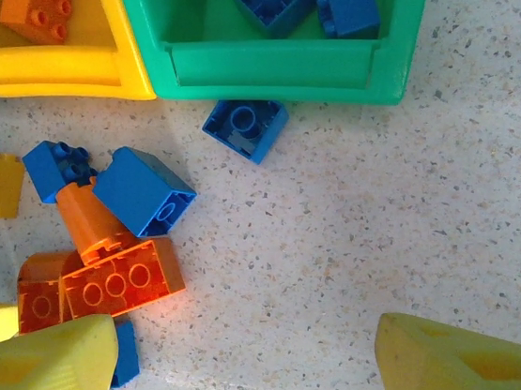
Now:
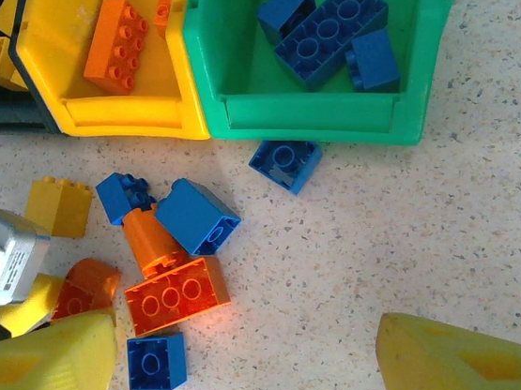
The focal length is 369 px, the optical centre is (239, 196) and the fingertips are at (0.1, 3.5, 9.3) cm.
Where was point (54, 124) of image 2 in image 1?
out of view
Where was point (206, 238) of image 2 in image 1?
[155, 216]
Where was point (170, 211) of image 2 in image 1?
[110, 185]
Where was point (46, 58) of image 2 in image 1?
out of view
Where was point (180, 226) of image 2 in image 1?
[123, 203]
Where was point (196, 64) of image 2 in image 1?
[131, 1]
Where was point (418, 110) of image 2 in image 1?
[401, 59]
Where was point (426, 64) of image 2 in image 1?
[414, 3]
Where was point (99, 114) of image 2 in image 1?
[20, 69]
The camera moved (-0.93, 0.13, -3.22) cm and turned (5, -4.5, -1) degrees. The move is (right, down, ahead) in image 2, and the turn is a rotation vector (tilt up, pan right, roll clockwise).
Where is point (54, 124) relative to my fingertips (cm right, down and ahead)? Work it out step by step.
Same point in image 1: out of view, so can't triangulate
Depth by eye ≈ 26.9 cm
Right of the camera ≈ -13.6 cm
Down from the camera ≈ -5.4 cm
Offset = (right, down, depth) − fingertips = (-13.6, -5.4, 26.9) − (0.1, 3.5, 9.3) = (-13.7, -8.9, 17.6) cm
Between the fingers? no
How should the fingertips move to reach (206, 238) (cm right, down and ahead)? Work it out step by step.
Same point in image 1: (155, 216)
Lens distortion: small
Corrected for the turn = (155, 216) rotated by (-5, 4.5, 1) degrees = (184, 247)
Disparity in x = 184 − 206 = -22 px
Pixels from centre = 184 − 239 = -55 px
Depth = (focal length × move right − pixels from centre × move ahead) / disparity = (369 × (-0.93) − (-55) × (-3.22)) / (-22) = (-343.17 − 177.1) / (-22) = -520.27 / (-22) = 23.6 cm
Right of the camera = (x − centre x) × depth / focal length = (206 − 239) × 23.6 / 369 = -2.1 cm
Down from the camera = (y − centre y) × depth / focal length = (238 − 196) × 23.6 / 369 = 2.7 cm
Offset = (right, down, depth) − fingertips = (-2.1, 2.7, 23.6) − (0.1, 3.5, 9.3) = (-2.2, -0.8, 14.3) cm
Between the fingers? no
